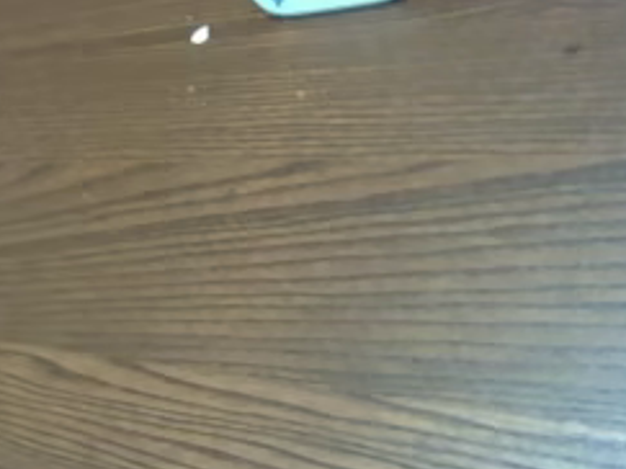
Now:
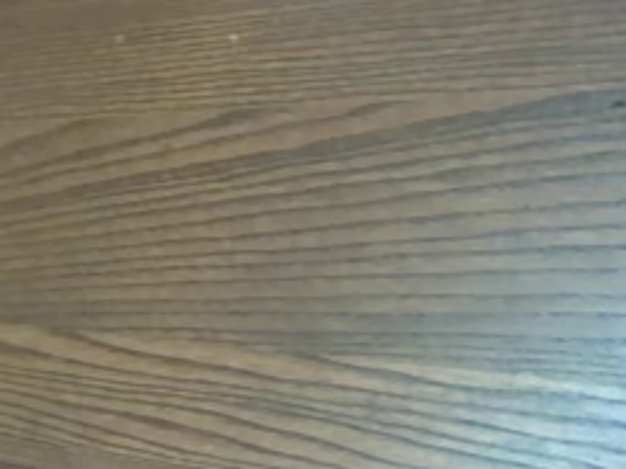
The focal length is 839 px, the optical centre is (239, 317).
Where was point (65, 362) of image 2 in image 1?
[123, 390]
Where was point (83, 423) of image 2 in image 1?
[138, 450]
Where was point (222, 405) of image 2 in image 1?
[276, 439]
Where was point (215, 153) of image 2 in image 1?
[278, 200]
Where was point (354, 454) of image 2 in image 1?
out of view
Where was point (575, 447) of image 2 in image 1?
out of view
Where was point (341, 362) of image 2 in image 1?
[393, 402]
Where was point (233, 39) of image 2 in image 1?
[300, 95]
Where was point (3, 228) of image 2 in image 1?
[69, 260]
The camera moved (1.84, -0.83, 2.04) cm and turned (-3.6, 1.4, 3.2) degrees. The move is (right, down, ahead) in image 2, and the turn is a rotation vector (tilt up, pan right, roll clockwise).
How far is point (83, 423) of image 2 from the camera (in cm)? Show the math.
Match in image 1: (138, 450)
Lens distortion: small
Corrected for the turn = (138, 450) rotated by (3.6, -1.4, -3.2) degrees = (124, 403)
Disparity in x = 124 - 83 = 41 px
Pixels from centre = 124 - 239 = -115 px
Depth = (focal length * move right - pixels from centre * move ahead) / disparity = (839 * 1.84 - (-115) * 2.04) / 41 = (1543.76 - (-234.6)) / 41 = 1778.36 / 41 = 43.4 cm
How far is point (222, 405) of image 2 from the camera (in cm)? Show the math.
Match in image 1: (276, 439)
Lens distortion: small
Corrected for the turn = (276, 439) rotated by (3.6, -1.4, -3.2) degrees = (261, 384)
Disparity in x = 261 - 222 = 39 px
Pixels from centre = 261 - 239 = 22 px
Depth = (focal length * move right - pixels from centre * move ahead) / disparity = (839 * 1.84 - 22 * 2.04) / 39 = (1543.76 - 44.88) / 39 = 1498.88 / 39 = 38.4 cm
